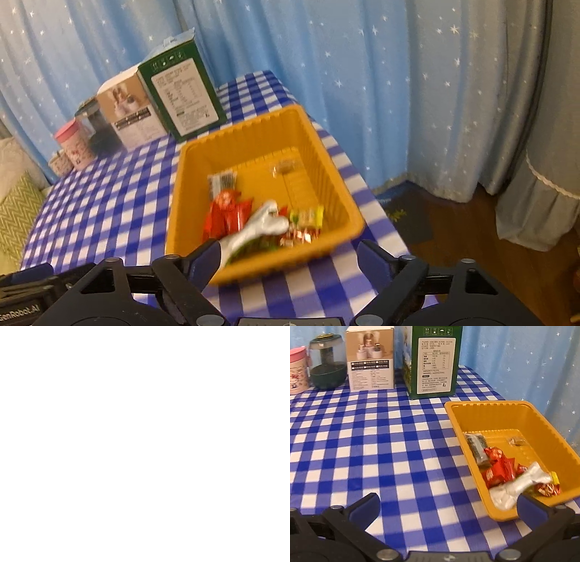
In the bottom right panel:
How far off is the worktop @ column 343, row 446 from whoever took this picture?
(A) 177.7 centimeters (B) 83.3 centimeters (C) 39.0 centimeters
(C)

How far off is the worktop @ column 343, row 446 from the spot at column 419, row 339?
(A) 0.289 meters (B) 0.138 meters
(A)

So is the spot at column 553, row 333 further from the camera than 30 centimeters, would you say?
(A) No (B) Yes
(B)

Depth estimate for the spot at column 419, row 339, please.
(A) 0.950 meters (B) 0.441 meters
(B)

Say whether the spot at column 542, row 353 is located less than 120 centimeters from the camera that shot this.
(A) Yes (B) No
(A)

